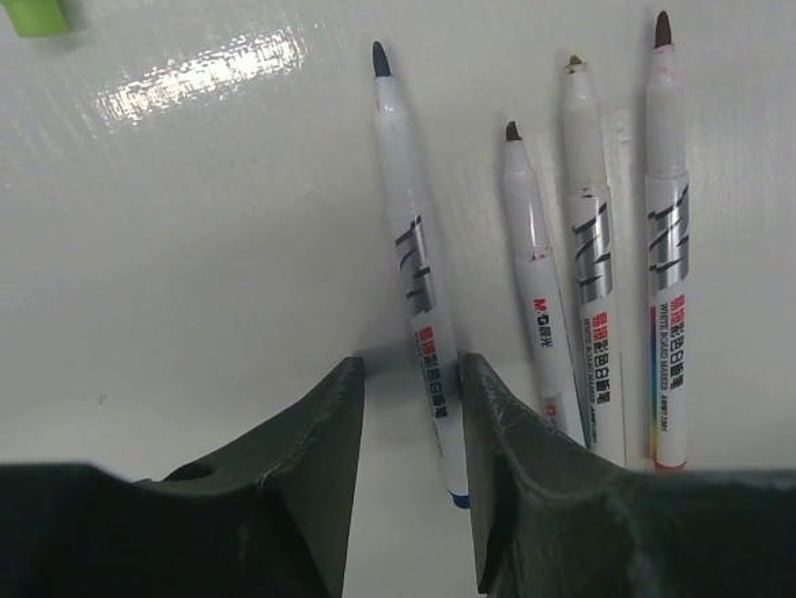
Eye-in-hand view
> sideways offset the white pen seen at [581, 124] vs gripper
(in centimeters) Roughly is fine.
right 4 cm
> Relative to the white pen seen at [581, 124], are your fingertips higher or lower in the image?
lower
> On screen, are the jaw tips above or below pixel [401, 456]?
above
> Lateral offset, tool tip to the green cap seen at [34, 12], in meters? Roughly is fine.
left 0.07 m
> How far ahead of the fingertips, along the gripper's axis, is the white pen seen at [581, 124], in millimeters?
25 mm
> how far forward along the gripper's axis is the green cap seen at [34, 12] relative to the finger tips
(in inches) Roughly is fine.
1 in
